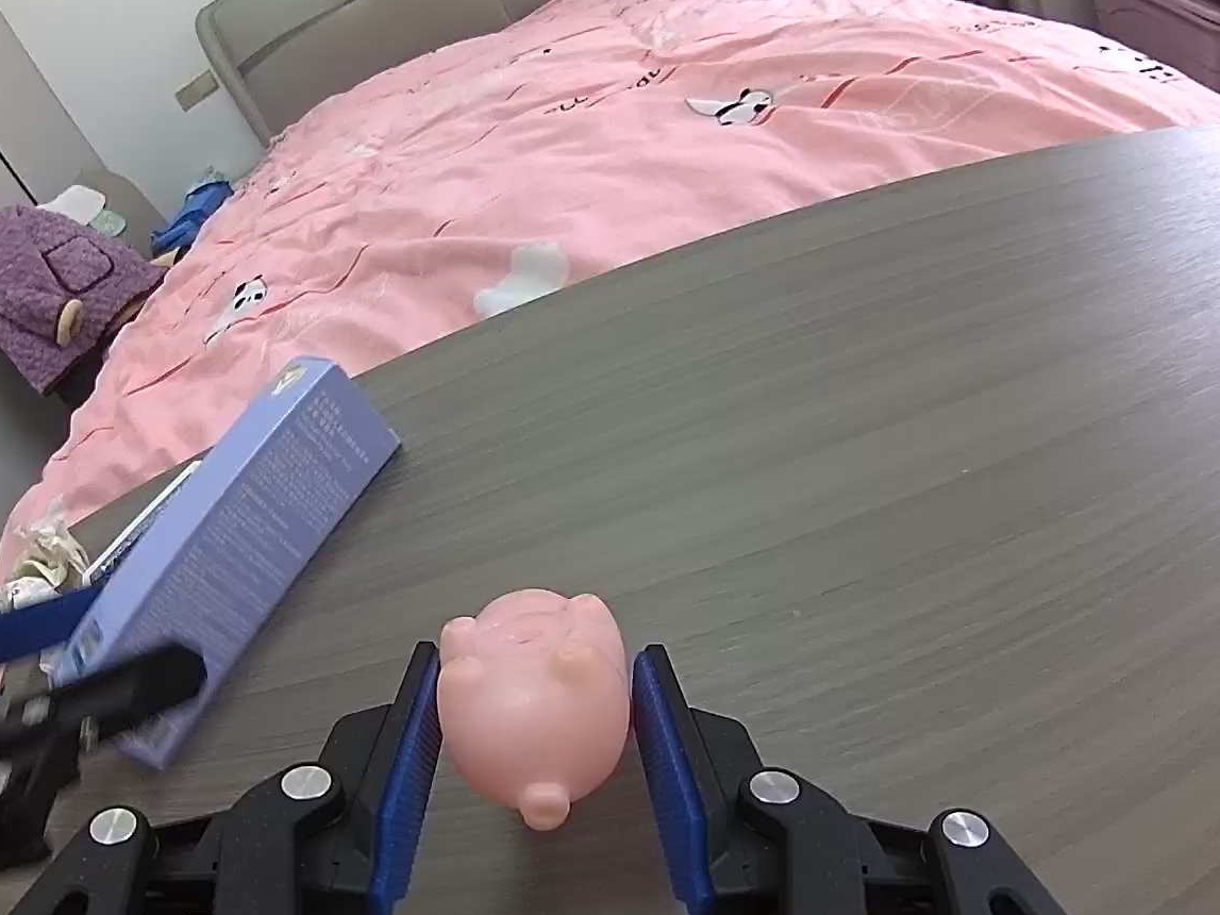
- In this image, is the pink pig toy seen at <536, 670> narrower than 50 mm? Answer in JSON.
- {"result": true}
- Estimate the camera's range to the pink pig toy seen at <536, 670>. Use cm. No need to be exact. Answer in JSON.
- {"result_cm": 9}
